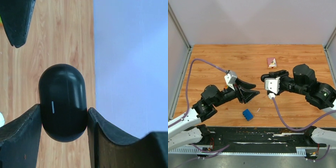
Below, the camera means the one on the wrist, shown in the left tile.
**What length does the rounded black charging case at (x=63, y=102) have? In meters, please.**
0.065m

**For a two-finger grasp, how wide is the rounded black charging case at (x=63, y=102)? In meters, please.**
0.038m

